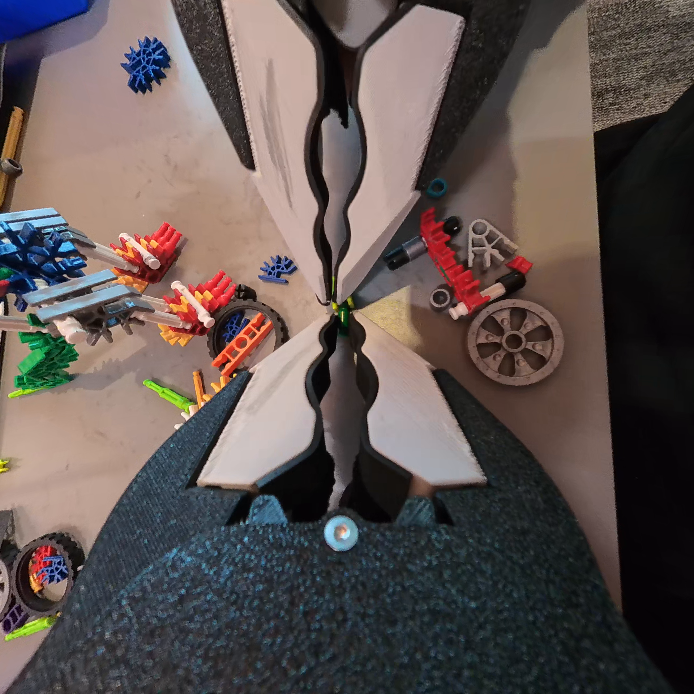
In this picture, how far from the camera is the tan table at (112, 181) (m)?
About 0.206 m.
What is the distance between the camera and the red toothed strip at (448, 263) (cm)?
About 13.5 cm.
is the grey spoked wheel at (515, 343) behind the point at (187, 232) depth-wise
No.
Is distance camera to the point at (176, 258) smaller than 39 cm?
Yes.
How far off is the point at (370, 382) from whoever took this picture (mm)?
About 99 mm.
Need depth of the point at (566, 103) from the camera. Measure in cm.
About 14.0 cm.
